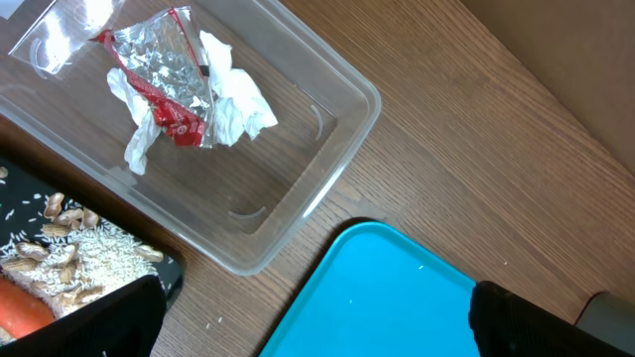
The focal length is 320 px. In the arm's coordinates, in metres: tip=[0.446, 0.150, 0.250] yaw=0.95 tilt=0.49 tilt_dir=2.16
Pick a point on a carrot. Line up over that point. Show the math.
Carrot: at (25, 312)
Where the gripper would land: (273, 210)
Error right in the picture ≈ -0.220 m
Error up in the picture ≈ -0.087 m
Picture right, in the arm's axes = (cos(yaw), sin(yaw)) = (cos(0.95), sin(0.95)) = (0.582, 0.813)
Picture up, in the arm's axes = (-sin(yaw), cos(yaw)) = (-0.813, 0.582)
Move = error right × picture right + error up × picture up = -0.220 × (0.582, 0.813) + (-0.087) × (-0.813, 0.582) = (-0.057, -0.229) m
Target = tip + move = (0.446, 0.150) + (-0.057, -0.229) = (0.389, -0.079) m
Length of the move = √((-0.057)² + (-0.229)²) = 0.236 m
Lined up already (within 0.02 m)? 0.236 ≥ 0.02, so no
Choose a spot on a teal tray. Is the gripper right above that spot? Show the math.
Teal tray: at (380, 305)
Where the gripper would land: (273, 210)
Error right in the picture ≈ 0.120 m
Error up in the picture ≈ -0.110 m
Picture right, in the arm's axes = (cos(yaw), sin(yaw)) = (cos(0.95), sin(0.95)) = (0.582, 0.813)
Picture up, in the arm's axes = (-sin(yaw), cos(yaw)) = (-0.813, 0.582)
Move = error right × picture right + error up × picture up = 0.120 × (0.582, 0.813) + (-0.110) × (-0.813, 0.582) = (0.159, 0.034) m
Target = tip + move = (0.446, 0.150) + (0.159, 0.034) = (0.605, 0.184) m
Length of the move = √(0.159² + 0.034²) = 0.163 m
Lined up (within 0.02 m)? 0.163 ≥ 0.02, so no
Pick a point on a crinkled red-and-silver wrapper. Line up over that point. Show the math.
Crinkled red-and-silver wrapper: at (155, 49)
Where the gripper would land: (273, 210)
Error right in the picture ≈ -0.104 m
Error up in the picture ≈ 0.143 m
Picture right, in the arm's axes = (cos(yaw), sin(yaw)) = (cos(0.95), sin(0.95)) = (0.582, 0.813)
Picture up, in the arm's axes = (-sin(yaw), cos(yaw)) = (-0.813, 0.582)
Move = error right × picture right + error up × picture up = -0.104 × (0.582, 0.813) + 0.143 × (-0.813, 0.582) = (-0.177, -0.001) m
Target = tip + move = (0.446, 0.150) + (-0.177, -0.001) = (0.269, 0.149) m
Length of the move = √((-0.177)² + (-0.001)²) = 0.177 m
Lined up already (within 0.02 m)? 0.177 ≥ 0.02, so no
